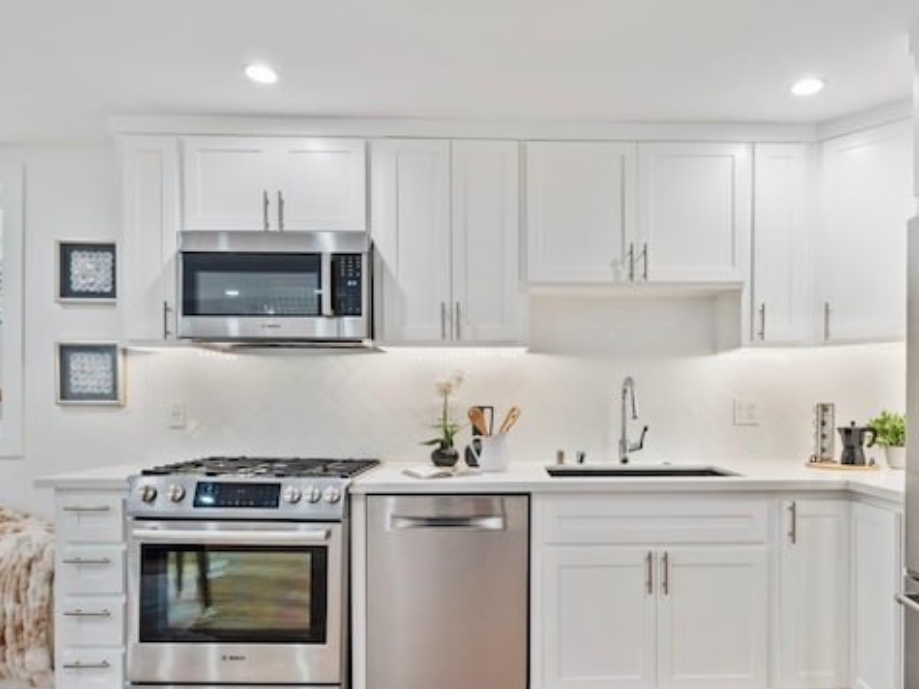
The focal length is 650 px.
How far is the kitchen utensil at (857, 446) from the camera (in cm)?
282.8
